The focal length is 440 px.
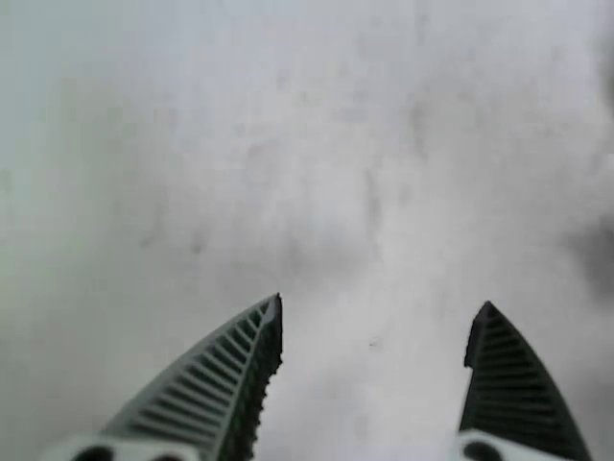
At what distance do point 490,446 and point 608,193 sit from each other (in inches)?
4.52

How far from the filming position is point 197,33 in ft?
0.555

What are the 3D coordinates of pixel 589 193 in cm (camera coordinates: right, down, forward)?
(10.0, -1.1, 14.9)

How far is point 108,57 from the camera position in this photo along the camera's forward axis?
0.174m

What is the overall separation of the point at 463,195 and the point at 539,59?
0.054 meters

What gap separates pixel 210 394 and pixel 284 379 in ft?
0.255

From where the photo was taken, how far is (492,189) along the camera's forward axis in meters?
0.153

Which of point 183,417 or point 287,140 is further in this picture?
point 287,140

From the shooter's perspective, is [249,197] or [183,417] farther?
[249,197]

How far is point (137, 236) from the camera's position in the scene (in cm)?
17.0

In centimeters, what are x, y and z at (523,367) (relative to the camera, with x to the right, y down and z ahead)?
(5.0, 3.1, 9.7)

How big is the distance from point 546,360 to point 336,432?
0.256 ft

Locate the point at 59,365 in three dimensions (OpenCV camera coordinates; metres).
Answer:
(-0.095, 0.056, 0.174)

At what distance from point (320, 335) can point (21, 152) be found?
0.142 m

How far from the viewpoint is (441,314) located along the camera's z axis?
0.156 meters

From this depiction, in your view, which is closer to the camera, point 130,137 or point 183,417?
point 183,417

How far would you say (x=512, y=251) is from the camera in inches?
6.00

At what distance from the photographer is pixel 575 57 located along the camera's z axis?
5.92 inches

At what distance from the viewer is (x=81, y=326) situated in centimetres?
17.3

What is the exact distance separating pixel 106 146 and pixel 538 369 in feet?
0.533

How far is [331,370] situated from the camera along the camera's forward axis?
0.161 metres
